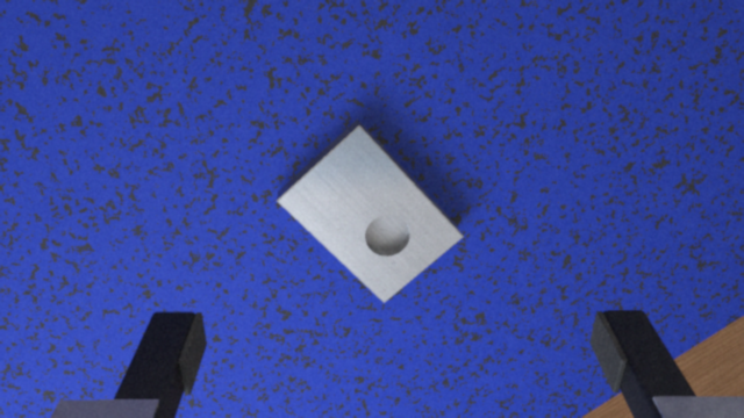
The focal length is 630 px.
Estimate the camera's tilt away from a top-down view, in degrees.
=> 21
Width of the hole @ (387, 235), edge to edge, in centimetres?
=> 2
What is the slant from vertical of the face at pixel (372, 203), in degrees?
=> 90
